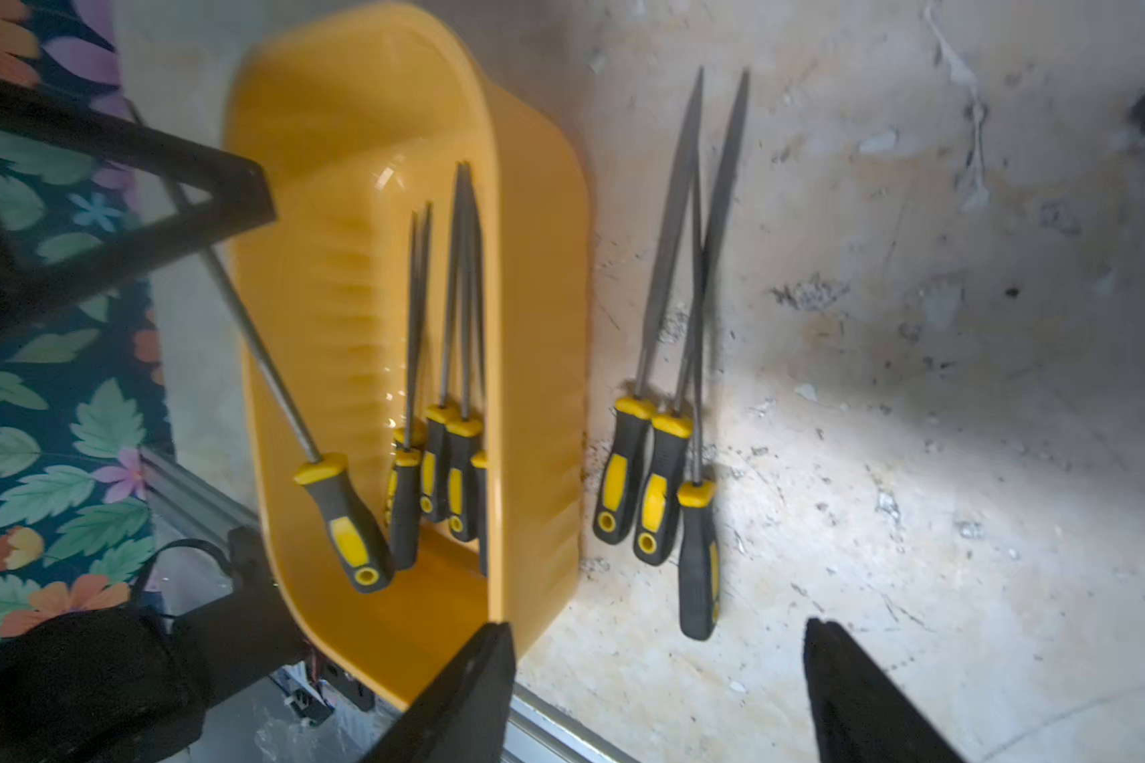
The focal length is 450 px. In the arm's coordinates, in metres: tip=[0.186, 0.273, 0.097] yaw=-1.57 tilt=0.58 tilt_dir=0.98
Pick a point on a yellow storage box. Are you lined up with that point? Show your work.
Yellow storage box: pixel (365, 101)
Going straight down, the gripper lands at: (766, 505)
Error right in the image ≈ -0.168 m
Error up in the image ≈ 0.151 m
Image right, in the arm's axes = (cos(yaw), sin(yaw)) = (cos(-1.57), sin(-1.57)) = (0.001, -1.000)
Image up, in the arm's axes = (-sin(yaw), cos(yaw)) = (1.000, 0.001)
Move = error right · image right + error up · image up = -0.168 · (0.001, -1.000) + 0.151 · (1.000, 0.001) = (0.151, 0.168) m
Goal = tip + move = (0.186, 0.273) + (0.151, 0.168) = (0.337, 0.441) m
Length of the move = √(0.151² + 0.168²) = 0.226 m
Lined up (within 0.02 m)? 0.226 ≥ 0.02, so no
